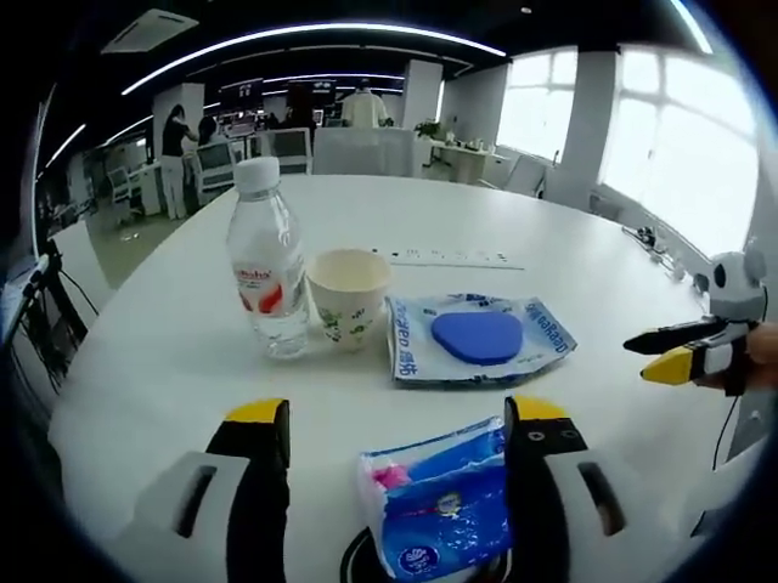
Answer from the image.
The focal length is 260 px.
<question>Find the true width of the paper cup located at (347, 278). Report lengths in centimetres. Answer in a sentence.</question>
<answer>Side to side, the width of the paper cup located at (347, 278) is about 6.1 centimetres.</answer>
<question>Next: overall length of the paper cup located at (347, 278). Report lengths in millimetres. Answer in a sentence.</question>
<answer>Taking its longest dimension, the paper cup located at (347, 278) measures about 88 millimetres.</answer>
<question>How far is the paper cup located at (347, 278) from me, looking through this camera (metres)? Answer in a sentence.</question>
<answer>From the viewpoint of this photo, the paper cup located at (347, 278) is 0.224 metres away.</answer>
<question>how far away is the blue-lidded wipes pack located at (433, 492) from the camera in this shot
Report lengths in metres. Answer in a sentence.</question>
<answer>The blue-lidded wipes pack located at (433, 492) has a depth from the camera of 0.109 metres.</answer>
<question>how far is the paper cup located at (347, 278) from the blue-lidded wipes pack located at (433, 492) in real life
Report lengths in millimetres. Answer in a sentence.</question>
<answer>The estimated distance from the paper cup located at (347, 278) to the blue-lidded wipes pack located at (433, 492) is 180 millimetres.</answer>
